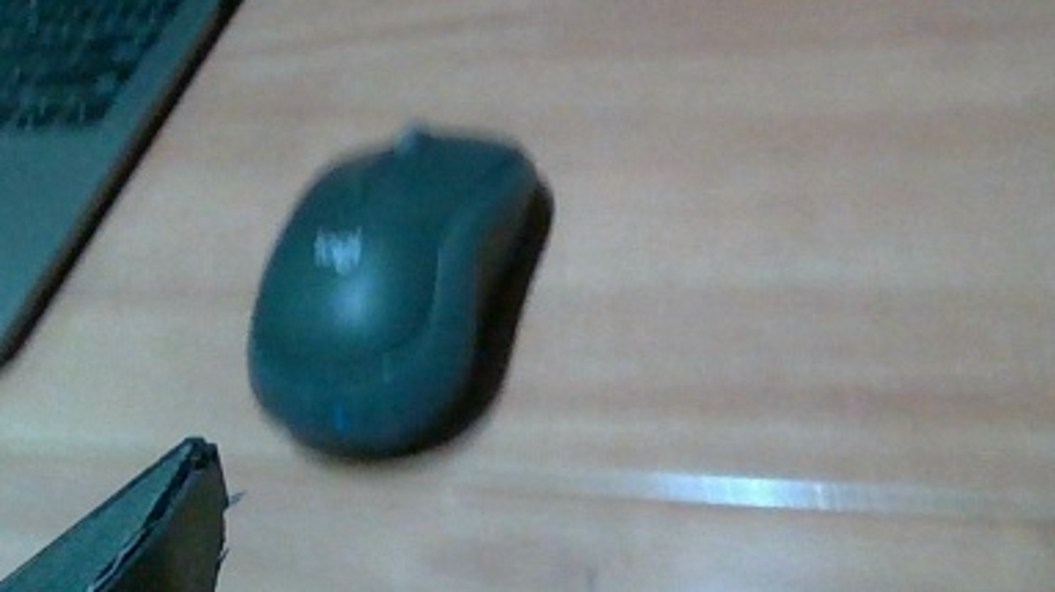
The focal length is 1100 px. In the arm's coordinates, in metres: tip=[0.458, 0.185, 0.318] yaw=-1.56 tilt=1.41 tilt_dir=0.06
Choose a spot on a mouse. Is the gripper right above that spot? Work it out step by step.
Mouse: pixel (389, 290)
Spot straight below the gripper: below the image
Error right in the image ≈ -0.065 m
Error up in the image ≈ 0.113 m
Image right, in the arm's axes = (cos(yaw), sin(yaw)) = (cos(-1.56), sin(-1.56)) = (0.011, -1.000)
Image up, in the arm's axes = (-sin(yaw), cos(yaw)) = (1.000, 0.011)
Move = error right × image right + error up × image up = -0.065 × (0.011, -1.000) + 0.113 × (1.000, 0.011) = (0.112, 0.066) m
New position = tip + move = (0.458, 0.185) + (0.112, 0.066) = (0.570, 0.251) m
Length of the move = √(0.112² + 0.066²) = 0.130 m
Lined up (within 0.02 m)? 0.130 ≥ 0.02, so no
